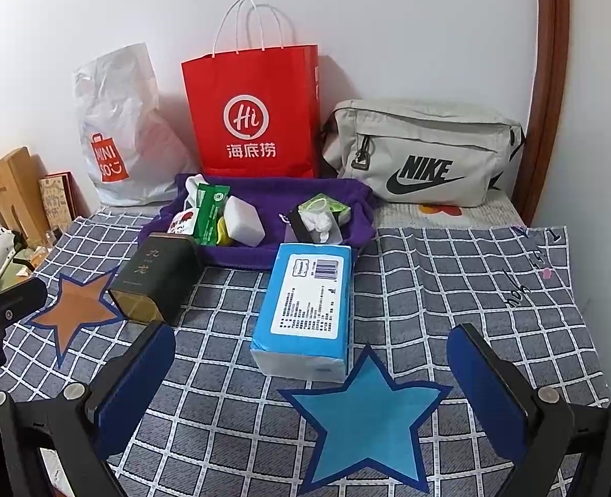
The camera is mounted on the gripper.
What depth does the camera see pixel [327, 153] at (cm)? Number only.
57.8
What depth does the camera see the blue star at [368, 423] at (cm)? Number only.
26.8
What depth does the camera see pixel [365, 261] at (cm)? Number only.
45.4
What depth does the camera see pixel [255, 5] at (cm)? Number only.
49.3
